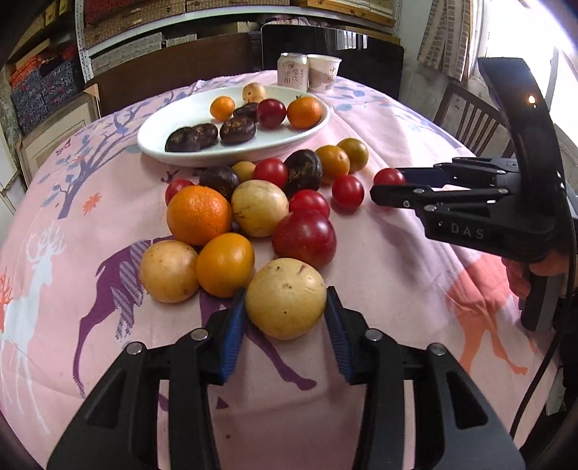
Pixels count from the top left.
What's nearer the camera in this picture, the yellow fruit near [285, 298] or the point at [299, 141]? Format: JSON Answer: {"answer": "yellow fruit near [285, 298]"}
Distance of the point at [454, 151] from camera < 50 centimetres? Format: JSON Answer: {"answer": true}
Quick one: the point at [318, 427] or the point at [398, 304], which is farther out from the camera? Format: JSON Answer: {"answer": "point at [398, 304]"}
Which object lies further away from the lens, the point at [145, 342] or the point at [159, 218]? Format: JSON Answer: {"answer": "point at [159, 218]"}
